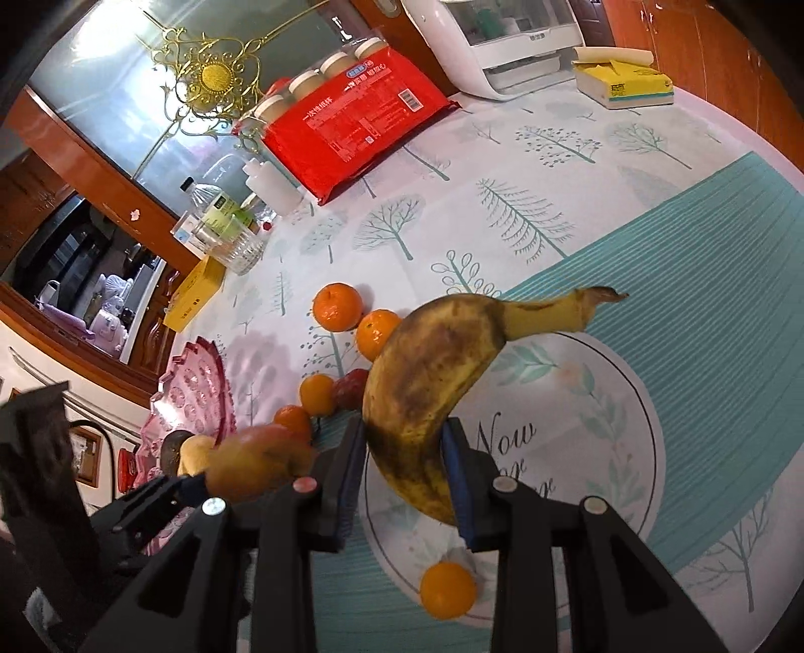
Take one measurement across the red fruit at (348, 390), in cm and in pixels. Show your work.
Actual size: about 2.9 cm
Endpoints: (345, 408), (353, 370)
Size in the image = sqrt((353 - 345)^2 + (408 - 370)^2) = 39 px
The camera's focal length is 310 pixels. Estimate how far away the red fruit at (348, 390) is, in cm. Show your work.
Depth = focal length * actual size / size in the image = 310 * 2.9 / 39 = 23.1 cm
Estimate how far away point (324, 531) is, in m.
0.06
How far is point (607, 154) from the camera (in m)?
0.22
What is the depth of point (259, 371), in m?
0.33
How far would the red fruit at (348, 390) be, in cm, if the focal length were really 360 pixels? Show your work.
Depth = focal length * actual size / size in the image = 360 * 2.9 / 39 = 26.8 cm
